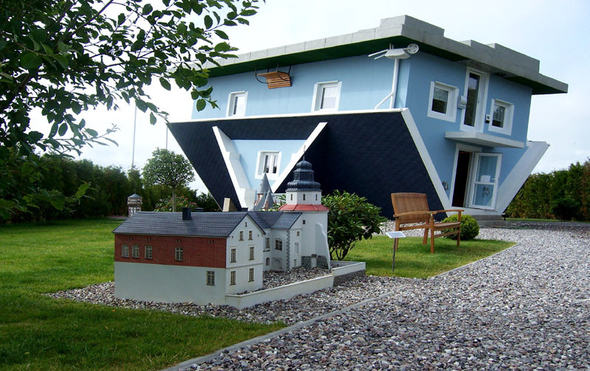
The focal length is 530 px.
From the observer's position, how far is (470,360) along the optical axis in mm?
4660

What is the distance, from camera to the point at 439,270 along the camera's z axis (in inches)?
389

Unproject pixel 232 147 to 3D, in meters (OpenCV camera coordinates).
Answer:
(-2.45, -1.51, 20.86)

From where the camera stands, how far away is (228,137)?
20844mm

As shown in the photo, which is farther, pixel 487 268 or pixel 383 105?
pixel 383 105

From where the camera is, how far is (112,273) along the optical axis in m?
9.76

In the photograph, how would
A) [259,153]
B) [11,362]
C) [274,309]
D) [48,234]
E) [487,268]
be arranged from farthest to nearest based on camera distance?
1. [259,153]
2. [48,234]
3. [487,268]
4. [274,309]
5. [11,362]

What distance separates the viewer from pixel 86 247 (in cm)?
1306

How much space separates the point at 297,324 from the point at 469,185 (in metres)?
16.0

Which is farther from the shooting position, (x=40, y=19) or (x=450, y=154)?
(x=450, y=154)

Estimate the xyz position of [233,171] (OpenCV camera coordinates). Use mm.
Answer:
(-2365, -538, 20391)

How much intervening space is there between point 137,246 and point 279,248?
2.47m

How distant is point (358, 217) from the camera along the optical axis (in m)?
10.4

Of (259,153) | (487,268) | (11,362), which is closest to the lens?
(11,362)

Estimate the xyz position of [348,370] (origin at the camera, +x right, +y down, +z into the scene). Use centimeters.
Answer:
(43, 150, 430)

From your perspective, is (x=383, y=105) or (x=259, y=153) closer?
(x=383, y=105)

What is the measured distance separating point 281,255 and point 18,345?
4.73m

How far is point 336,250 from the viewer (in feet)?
33.9

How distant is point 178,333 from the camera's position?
17.1ft

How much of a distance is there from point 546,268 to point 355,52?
9612 millimetres

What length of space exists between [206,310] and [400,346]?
2.60 m

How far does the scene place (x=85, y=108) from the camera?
5.30m

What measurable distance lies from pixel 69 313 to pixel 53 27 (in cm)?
341
